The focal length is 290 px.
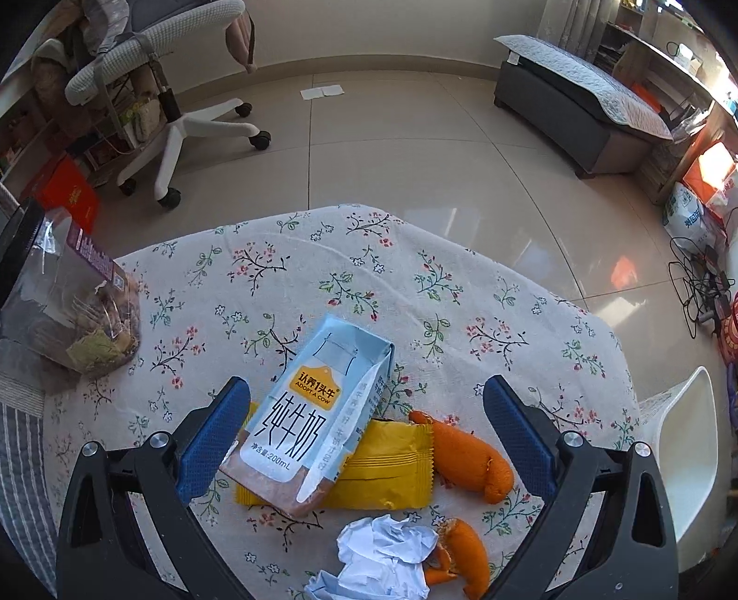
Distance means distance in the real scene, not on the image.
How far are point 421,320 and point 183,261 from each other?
228mm

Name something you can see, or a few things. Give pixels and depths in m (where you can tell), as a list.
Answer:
- bench (582,107)
- office chair (171,107): 0.569 m
- white bin (685,466)
- crumpled white paper (382,550)
- yellow wrapper (387,466): 0.149 m
- light blue milk carton (312,415): 0.148 m

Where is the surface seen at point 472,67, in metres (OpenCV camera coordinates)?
(0.553, -1.245, 1.093)

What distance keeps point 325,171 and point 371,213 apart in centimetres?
50.3

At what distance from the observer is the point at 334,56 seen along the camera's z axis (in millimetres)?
1012

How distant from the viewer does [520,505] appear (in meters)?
0.144

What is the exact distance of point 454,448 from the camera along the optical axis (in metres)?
0.155

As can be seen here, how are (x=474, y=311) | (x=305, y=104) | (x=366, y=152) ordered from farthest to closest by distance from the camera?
(x=305, y=104)
(x=366, y=152)
(x=474, y=311)

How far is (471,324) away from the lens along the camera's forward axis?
231 millimetres

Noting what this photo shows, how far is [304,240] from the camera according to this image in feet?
0.807

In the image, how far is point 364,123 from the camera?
808 millimetres

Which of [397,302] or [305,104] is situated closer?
[397,302]

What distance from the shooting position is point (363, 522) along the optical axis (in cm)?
13.8

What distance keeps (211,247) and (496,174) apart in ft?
2.475

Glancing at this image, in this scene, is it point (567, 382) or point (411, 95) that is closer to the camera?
point (567, 382)

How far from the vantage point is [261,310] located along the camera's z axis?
216mm

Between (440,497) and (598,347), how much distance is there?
19.4 centimetres

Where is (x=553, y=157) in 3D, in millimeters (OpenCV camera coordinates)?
(663, -510, 783)
